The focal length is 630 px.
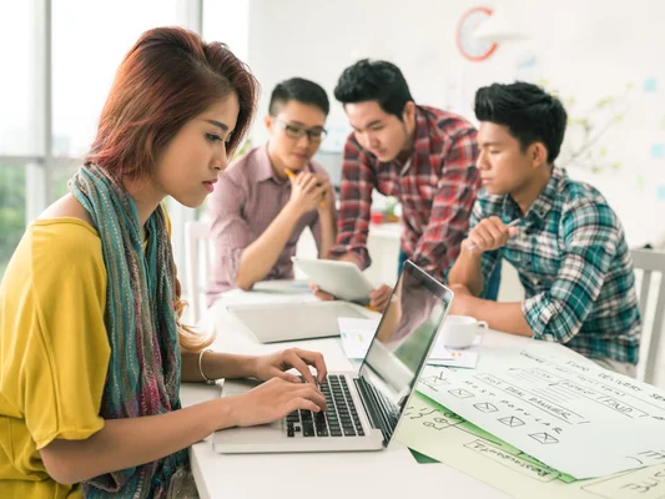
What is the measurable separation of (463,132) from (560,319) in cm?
90

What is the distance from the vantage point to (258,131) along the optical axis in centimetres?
450

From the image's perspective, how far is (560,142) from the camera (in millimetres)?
1806

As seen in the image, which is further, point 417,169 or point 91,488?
point 417,169

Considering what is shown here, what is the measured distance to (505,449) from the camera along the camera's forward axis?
87cm

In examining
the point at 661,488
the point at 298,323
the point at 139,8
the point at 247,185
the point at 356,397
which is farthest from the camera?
the point at 139,8

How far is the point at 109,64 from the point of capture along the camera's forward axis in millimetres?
4027

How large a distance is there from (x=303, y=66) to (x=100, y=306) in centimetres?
402

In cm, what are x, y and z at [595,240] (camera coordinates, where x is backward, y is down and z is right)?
(-154, -2, 65)

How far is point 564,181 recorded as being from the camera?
1.71 m

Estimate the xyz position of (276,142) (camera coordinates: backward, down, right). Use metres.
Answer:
(-2.20, -0.38, -0.20)

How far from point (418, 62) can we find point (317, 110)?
231 centimetres

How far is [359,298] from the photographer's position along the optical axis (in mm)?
1739

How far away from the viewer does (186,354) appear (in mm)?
1126

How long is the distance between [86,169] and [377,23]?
389cm

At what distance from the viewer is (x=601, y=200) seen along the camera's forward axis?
5.28 feet

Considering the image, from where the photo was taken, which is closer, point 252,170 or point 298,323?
point 298,323

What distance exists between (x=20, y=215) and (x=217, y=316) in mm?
2903

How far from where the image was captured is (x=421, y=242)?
2.10 metres

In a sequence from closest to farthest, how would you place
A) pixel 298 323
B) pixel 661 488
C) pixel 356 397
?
pixel 661 488 < pixel 356 397 < pixel 298 323

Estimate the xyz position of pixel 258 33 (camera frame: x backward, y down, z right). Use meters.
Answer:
(-4.40, -1.52, -0.52)

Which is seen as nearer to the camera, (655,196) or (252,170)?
(252,170)

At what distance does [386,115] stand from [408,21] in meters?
2.42
